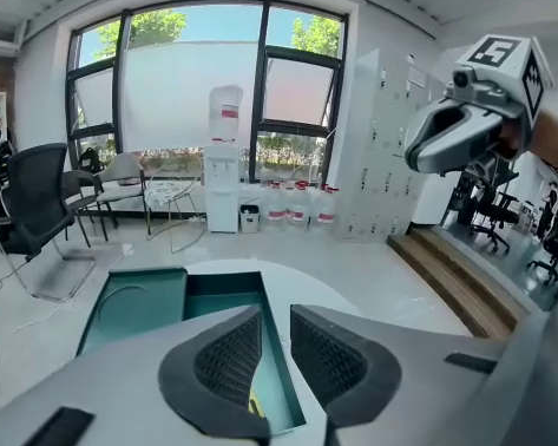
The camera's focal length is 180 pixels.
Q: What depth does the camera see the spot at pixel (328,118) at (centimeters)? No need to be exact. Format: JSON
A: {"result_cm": 232}
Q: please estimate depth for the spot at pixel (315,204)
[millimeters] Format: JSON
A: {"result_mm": 2254}
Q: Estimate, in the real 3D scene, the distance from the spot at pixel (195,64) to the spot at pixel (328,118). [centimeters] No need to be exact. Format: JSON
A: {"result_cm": 201}
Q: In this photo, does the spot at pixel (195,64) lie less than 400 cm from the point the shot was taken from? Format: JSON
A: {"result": true}
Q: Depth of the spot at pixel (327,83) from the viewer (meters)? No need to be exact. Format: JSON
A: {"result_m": 2.11}
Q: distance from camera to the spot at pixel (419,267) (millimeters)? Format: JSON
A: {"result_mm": 1729}
